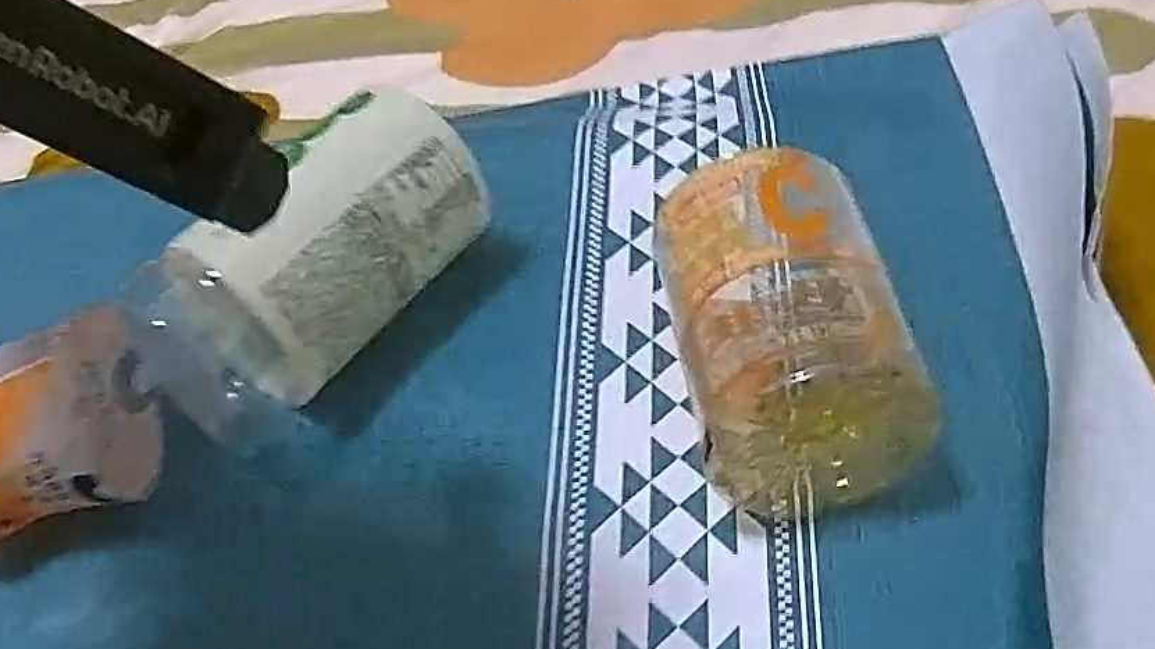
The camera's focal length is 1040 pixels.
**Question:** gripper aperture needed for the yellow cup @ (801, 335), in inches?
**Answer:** About 2.1 in.

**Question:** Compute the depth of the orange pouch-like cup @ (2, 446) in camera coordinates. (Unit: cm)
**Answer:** Around 24.4 cm.

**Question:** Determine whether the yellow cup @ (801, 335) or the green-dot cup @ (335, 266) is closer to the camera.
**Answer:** the yellow cup

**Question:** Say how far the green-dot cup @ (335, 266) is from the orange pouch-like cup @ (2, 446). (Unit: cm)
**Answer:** Looks like 10.7 cm.

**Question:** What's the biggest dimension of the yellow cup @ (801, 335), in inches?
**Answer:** I'd guess 3.7 in.

